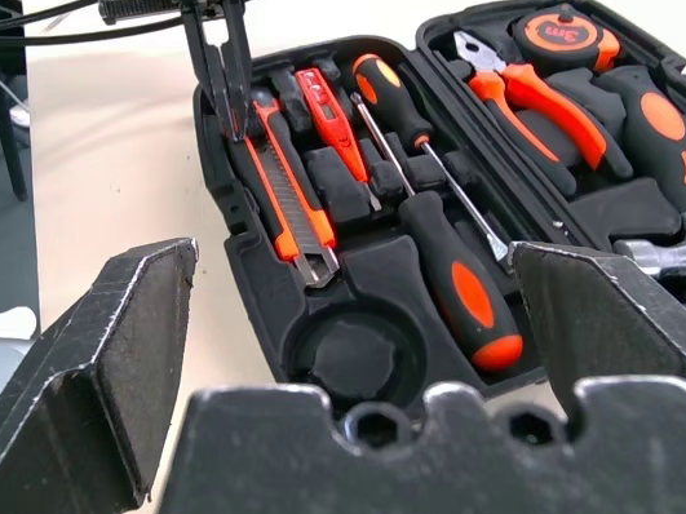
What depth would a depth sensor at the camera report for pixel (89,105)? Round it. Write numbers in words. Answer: fourteen inches
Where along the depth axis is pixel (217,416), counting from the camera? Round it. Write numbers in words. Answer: two inches
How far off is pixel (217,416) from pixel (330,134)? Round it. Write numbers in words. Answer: ten inches
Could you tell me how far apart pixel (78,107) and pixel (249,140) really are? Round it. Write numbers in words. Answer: six inches
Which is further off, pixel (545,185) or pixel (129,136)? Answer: pixel (129,136)
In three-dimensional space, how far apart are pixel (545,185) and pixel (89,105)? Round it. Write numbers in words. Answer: twelve inches
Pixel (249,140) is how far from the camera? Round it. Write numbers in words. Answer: eleven inches
